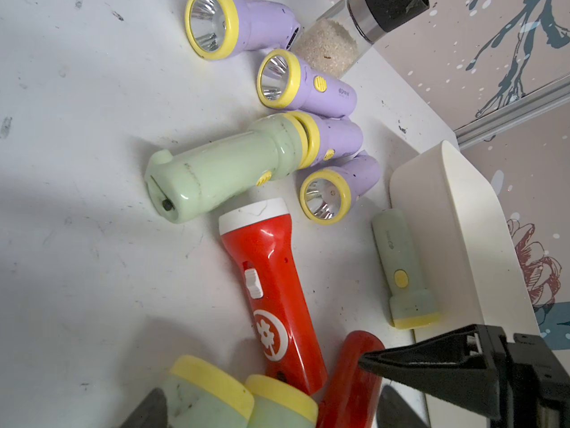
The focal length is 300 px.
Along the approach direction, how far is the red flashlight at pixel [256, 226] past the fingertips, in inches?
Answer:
3.9 inches
